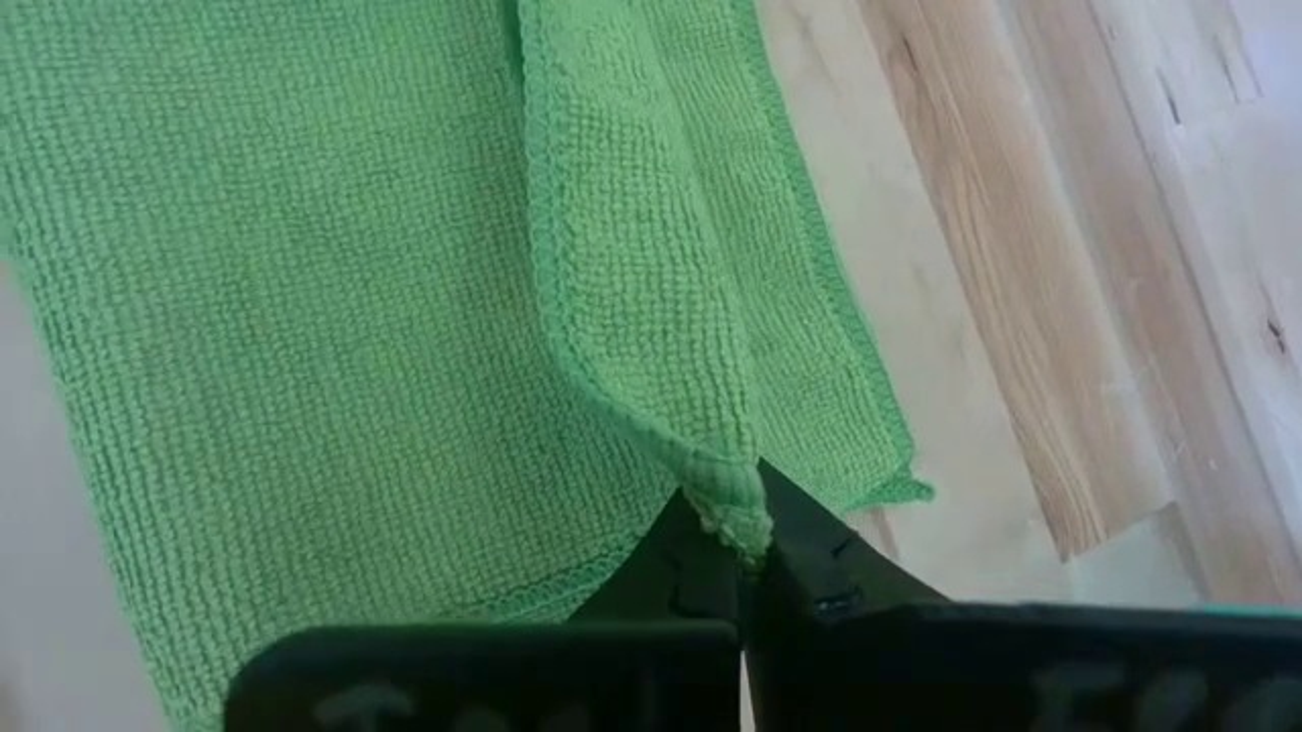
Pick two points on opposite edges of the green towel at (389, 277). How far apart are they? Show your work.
Physical size: about 15.0 cm
Endpoints: (59, 383), (795, 149)
Size in the image = sqrt((795 - 59)^2 + (383 - 149)^2) = 772 px
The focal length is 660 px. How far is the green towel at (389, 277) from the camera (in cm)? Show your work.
Depth = focal length * physical size / size in the image = 660 * 15.0 / 772 = 12.8 cm
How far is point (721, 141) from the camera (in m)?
0.147
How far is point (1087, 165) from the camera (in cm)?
18.4
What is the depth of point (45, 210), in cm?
11.0
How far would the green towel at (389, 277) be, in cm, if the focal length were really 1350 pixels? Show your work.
Depth = focal length * physical size / size in the image = 1350 * 15.0 / 772 = 26.2 cm
